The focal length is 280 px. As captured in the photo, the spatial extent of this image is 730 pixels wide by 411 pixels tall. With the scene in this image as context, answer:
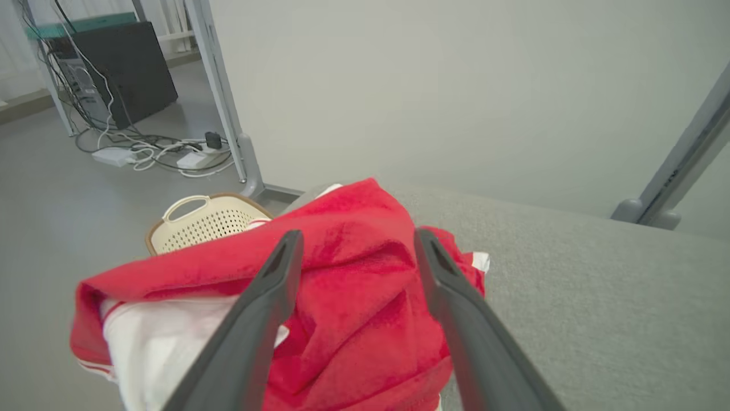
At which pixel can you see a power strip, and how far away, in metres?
(116, 157), 1.152 metres

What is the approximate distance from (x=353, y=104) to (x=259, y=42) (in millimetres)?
256

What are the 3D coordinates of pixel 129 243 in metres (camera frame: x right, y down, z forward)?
(-0.685, 0.073, 0.787)

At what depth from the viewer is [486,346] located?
0.201ft

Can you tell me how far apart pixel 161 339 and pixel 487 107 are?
0.615 metres

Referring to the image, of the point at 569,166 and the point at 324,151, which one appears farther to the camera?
the point at 324,151

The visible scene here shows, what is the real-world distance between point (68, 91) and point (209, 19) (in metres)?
1.208

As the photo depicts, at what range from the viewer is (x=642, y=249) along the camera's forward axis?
0.904ft

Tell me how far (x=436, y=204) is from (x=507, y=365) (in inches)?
11.82

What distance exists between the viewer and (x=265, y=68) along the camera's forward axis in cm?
65.9

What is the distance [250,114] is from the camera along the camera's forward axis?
755 millimetres

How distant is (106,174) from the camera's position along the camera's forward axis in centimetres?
106.9

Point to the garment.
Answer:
(353, 285)

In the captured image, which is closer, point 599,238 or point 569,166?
point 599,238

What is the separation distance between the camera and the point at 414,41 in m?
0.529

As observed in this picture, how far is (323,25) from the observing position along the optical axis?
22.12 inches

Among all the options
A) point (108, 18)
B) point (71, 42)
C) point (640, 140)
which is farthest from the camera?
point (108, 18)

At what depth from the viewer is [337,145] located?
0.727 metres

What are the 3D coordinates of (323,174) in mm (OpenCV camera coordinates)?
(-119, -125, 803)
